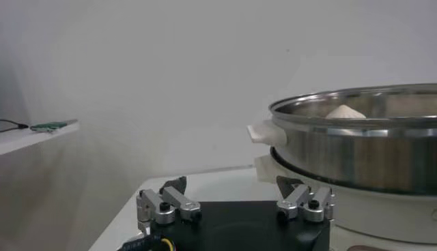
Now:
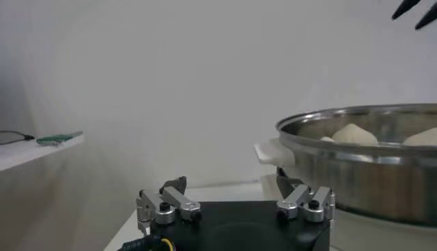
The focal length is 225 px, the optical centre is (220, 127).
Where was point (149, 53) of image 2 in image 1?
[142, 39]
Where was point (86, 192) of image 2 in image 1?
[83, 180]
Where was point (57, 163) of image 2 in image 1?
[52, 152]
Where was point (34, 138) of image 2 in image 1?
[28, 127]
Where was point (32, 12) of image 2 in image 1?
out of view
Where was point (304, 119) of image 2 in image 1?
[297, 101]
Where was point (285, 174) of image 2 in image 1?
[278, 154]
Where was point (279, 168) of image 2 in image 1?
[272, 148]
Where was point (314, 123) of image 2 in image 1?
[307, 105]
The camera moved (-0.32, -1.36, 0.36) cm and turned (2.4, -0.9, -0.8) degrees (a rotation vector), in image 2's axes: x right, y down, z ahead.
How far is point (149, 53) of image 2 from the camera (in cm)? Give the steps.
In image 1: (142, 39)
Lens distortion: small
Corrected for the turn = (142, 39) rotated by (-2.4, 0.9, 0.8) degrees = (148, 49)
Shift in y = 49 - 53 = -4 px, too small to triangulate
Estimated depth: about 62.5 cm
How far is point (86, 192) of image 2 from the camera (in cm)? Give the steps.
In image 1: (83, 180)
Lens distortion: small
Corrected for the turn = (83, 180) rotated by (-2.4, 0.9, 0.8) degrees = (86, 188)
Shift in y = 188 - 192 = -4 px, too small to triangulate
Estimated depth: about 72.3 cm
